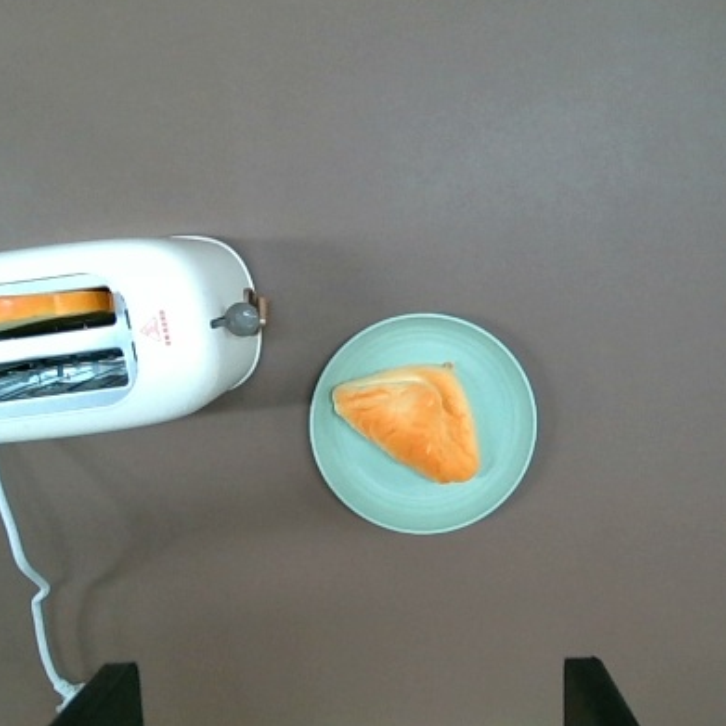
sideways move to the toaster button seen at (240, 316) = Left 10.6 cm.
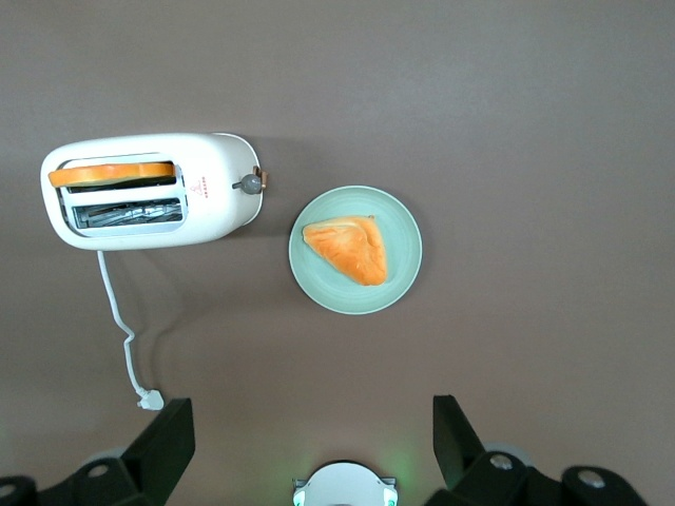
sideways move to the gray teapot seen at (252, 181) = Left 9.8 cm.
